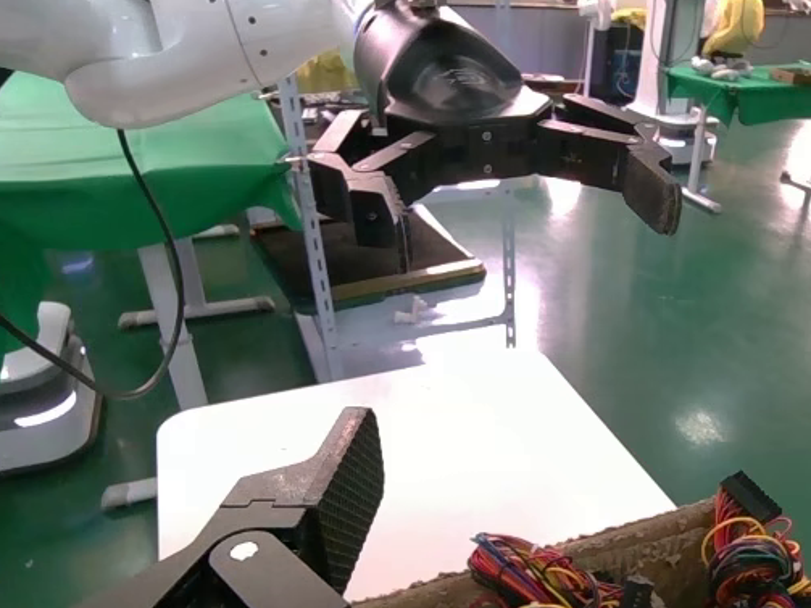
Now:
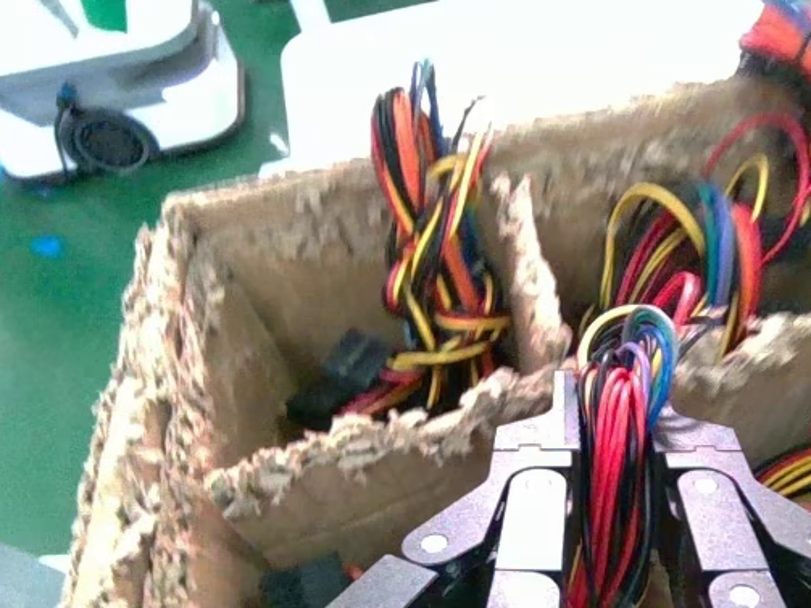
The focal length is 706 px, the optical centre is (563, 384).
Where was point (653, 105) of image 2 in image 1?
[425, 591]
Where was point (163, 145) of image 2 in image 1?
[1, 468]
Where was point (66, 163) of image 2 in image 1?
out of view
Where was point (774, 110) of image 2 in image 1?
[494, 594]
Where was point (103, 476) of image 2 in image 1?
out of view
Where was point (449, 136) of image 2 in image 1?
out of view
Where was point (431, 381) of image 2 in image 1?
out of view
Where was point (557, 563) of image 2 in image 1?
out of view
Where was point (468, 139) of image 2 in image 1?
out of view
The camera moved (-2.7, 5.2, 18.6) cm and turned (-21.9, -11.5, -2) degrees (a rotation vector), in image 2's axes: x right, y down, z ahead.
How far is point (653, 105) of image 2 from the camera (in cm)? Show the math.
Match in image 1: (425, 591)
Lens distortion: small
Without the rotation = (425, 591) rotated by (21.9, 11.5, 2) degrees = (570, 311)
Parallax in y = 311 − 105 = 206 px
Pixels from centre = 311 − 384 = -73 px
Depth = (focal length × move down − pixels from centre × move ahead) / parallax = (706 × 5.2 − (-73) × 18.6) / 206 = (3671.2 − (-1357.8)) / 206 = 5029 / 206 = 24.4 cm
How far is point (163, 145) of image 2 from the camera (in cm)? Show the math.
Match in image 1: (1, 468)
Lens distortion: too large to triangulate
Estimated depth ≈ 179.7 cm
